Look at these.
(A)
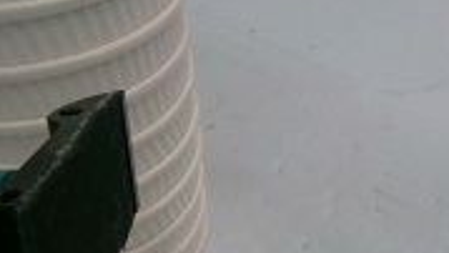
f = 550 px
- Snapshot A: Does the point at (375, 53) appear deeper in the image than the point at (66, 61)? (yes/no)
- Yes.
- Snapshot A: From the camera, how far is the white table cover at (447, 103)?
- Maybe 0.271 metres.
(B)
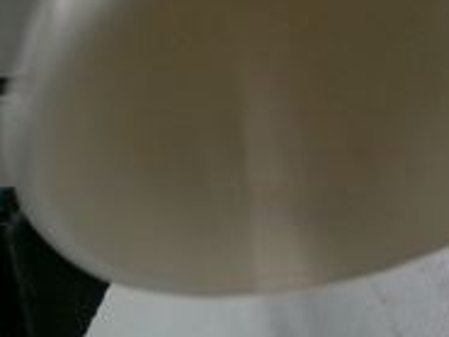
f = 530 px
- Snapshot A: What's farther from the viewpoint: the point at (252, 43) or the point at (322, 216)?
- The point at (252, 43) lies farther out.
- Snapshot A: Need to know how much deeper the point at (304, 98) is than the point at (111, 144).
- Just about 0.177 metres.
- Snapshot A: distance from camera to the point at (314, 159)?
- The depth is 0.245 metres.
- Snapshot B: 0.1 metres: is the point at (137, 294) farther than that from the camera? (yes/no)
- Yes.
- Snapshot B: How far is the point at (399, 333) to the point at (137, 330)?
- approx 0.117 metres
